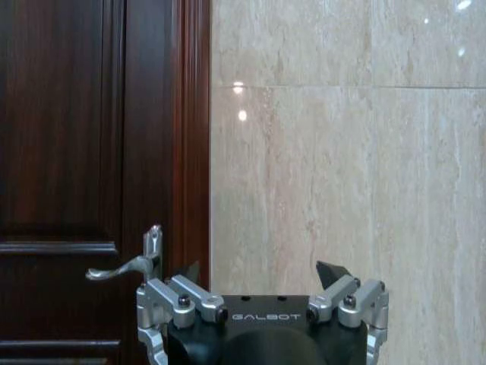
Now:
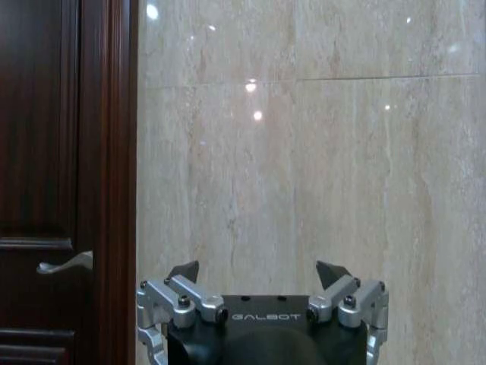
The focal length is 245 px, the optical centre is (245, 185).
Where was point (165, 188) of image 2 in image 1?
[242, 189]
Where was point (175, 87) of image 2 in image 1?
[252, 87]
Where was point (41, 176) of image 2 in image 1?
[81, 175]
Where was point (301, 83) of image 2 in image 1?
[377, 89]
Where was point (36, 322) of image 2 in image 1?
[76, 333]
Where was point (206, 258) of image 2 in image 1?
[285, 259]
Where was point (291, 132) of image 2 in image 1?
[368, 137]
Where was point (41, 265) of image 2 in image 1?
[90, 271]
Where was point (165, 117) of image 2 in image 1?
[242, 117]
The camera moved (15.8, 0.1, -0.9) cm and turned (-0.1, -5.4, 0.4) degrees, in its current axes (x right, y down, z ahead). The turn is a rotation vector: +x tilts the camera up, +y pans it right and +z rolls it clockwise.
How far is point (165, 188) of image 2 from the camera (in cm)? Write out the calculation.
Same point in image 1: (242, 189)
Lens distortion: small
With the camera's turn undone = (242, 189) rotated by (0.1, 5.4, -0.4) degrees = (265, 189)
Shift in x = 265 − 165 = 100 px
Pixels from centre = 265 − 245 = 20 px
Depth = (focal length × move right − pixels from centre × move ahead) / shift = (245 × 15.8 − 20 × (-0.9)) / 100 = (3871 − (-18)) / 100 = 3889 / 100 = 38.9 cm
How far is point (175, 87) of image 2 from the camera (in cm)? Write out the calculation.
Same point in image 1: (252, 87)
Lens distortion: small, but non-square pixels can throw off triangulation
Depth by eye ≈ 39.1 cm
